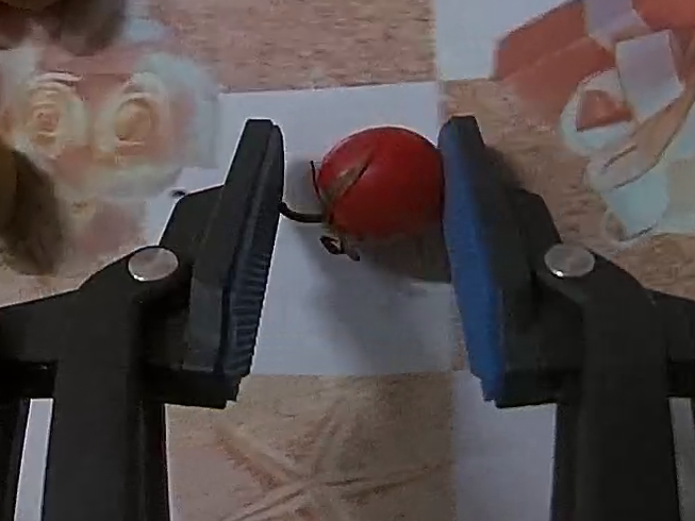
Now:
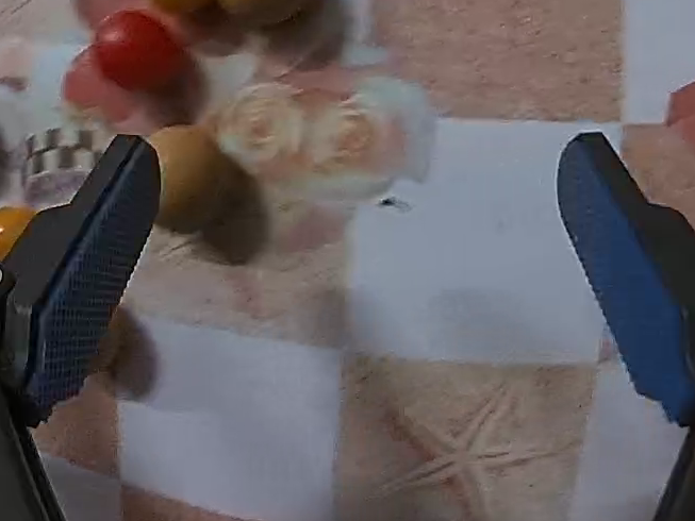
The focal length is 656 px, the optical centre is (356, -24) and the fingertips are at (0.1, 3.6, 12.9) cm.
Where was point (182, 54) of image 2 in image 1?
out of view
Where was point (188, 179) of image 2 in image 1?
out of view
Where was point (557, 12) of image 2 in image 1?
out of view
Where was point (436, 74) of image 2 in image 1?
[218, 45]
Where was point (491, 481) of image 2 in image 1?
[351, 510]
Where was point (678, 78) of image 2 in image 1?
[504, 22]
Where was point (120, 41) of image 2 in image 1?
out of view
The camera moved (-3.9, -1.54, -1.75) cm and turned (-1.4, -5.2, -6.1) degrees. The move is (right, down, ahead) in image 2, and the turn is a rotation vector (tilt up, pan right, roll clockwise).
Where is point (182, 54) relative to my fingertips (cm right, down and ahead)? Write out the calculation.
Same point in image 1: out of view, so can't triangulate
Depth: about 16.7 cm
Right of the camera: about -4.6 cm
Down from the camera: about 2.1 cm
From the fingertips = (right, down, depth) - fingertips = (-4.6, 2.1, 16.7) - (0.1, 3.6, 12.9) = (-4.7, -1.5, 3.8) cm
Is that point where the fingertips would close? no
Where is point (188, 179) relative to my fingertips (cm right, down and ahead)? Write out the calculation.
Same point in image 1: out of view, so can't triangulate
Depth: about 14.5 cm
Right of the camera: about -3.9 cm
Down from the camera: about 4.8 cm
From the fingertips = (right, down, depth) - fingertips = (-3.9, 4.8, 14.5) - (0.1, 3.6, 12.9) = (-4.0, 1.2, 1.6) cm
Is that point where the fingertips would close? maybe
